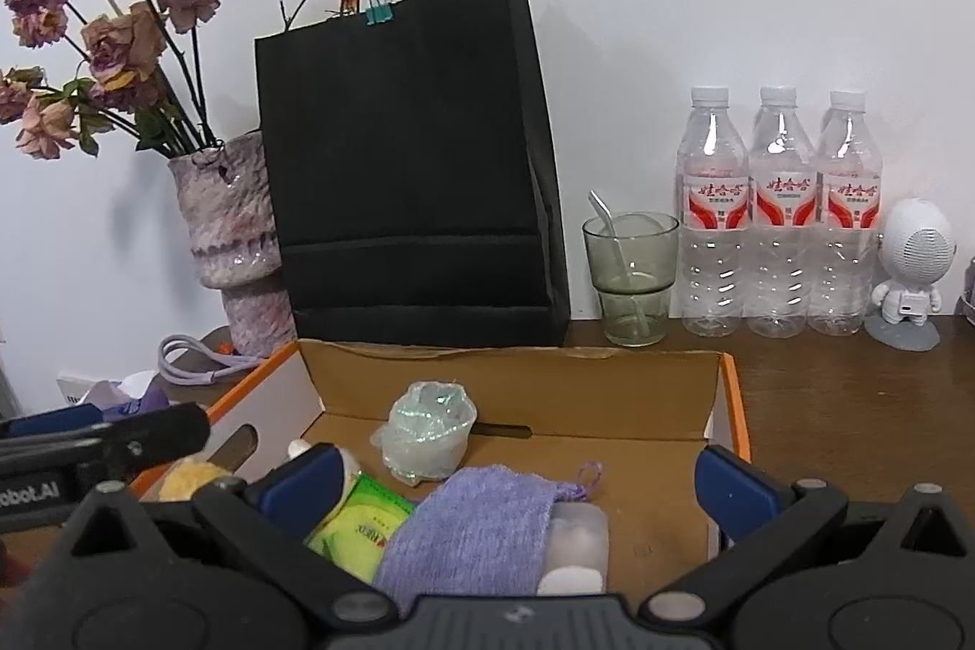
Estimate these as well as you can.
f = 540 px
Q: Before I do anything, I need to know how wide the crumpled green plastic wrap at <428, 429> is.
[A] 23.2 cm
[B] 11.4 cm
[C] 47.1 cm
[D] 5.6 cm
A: D
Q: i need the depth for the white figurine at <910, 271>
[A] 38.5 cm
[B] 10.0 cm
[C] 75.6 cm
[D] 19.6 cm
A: A
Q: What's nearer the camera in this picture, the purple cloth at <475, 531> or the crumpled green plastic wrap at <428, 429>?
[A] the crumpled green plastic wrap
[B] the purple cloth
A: B
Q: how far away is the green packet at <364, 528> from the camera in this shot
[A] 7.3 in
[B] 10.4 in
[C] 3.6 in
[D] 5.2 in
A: B
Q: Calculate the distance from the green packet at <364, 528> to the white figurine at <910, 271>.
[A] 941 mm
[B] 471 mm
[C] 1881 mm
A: B
